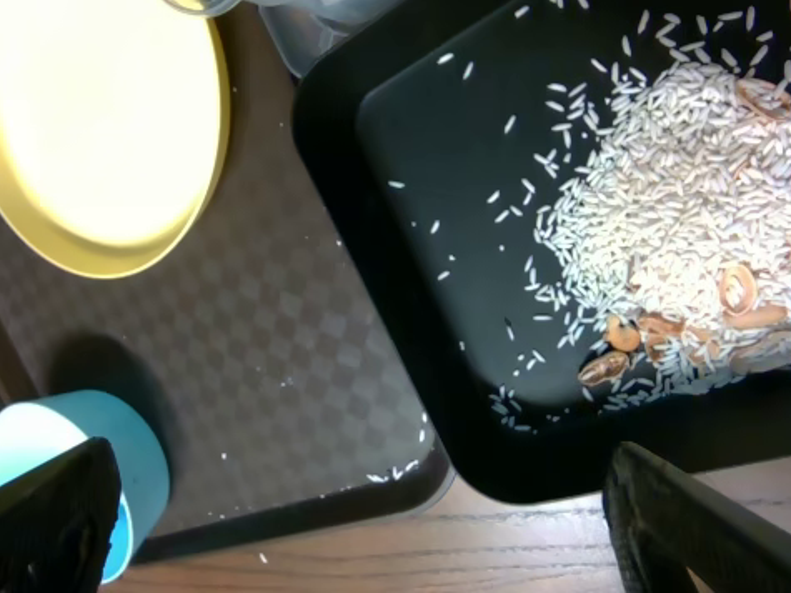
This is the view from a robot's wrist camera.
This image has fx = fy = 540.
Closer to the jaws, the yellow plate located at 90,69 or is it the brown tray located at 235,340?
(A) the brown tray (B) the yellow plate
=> A
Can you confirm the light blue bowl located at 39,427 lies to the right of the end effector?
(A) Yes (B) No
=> B
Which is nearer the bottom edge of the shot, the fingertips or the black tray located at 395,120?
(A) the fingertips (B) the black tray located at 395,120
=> A
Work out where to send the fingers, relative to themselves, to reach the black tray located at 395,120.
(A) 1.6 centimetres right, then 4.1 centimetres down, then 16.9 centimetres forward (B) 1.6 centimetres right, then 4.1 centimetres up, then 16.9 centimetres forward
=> B
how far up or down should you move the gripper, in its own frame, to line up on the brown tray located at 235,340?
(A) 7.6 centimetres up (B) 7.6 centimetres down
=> B
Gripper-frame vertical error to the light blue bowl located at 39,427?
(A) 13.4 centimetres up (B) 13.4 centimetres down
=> B
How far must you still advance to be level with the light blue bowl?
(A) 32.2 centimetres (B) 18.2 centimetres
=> B
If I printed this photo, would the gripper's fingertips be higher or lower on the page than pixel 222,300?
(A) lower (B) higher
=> A
